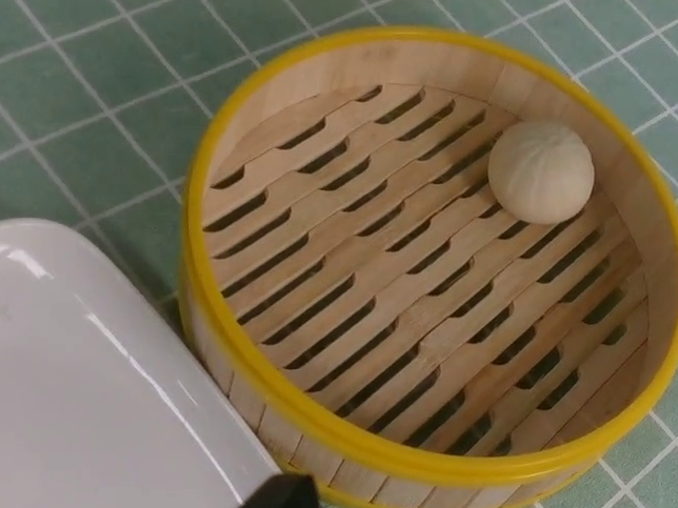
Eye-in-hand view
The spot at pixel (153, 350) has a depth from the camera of 0.404 m.
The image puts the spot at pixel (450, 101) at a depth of 0.495 m.
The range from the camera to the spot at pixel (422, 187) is 0.466 m.
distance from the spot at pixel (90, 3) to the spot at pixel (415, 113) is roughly 0.177 m
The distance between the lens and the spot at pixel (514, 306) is 0.440 m.
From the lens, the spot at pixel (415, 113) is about 0.488 m away.
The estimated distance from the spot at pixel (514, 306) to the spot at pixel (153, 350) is 0.160 m.
